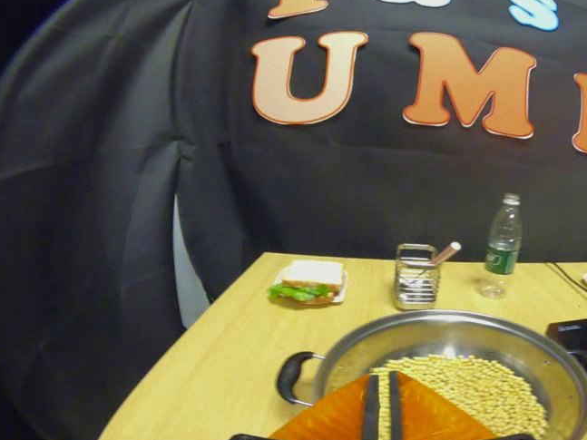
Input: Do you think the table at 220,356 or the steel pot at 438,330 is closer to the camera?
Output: the steel pot
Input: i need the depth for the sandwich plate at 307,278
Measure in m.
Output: 0.50 metres
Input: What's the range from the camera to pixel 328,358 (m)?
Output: 0.26 metres
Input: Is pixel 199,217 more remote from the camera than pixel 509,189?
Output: yes
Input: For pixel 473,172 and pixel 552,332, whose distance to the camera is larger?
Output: pixel 473,172
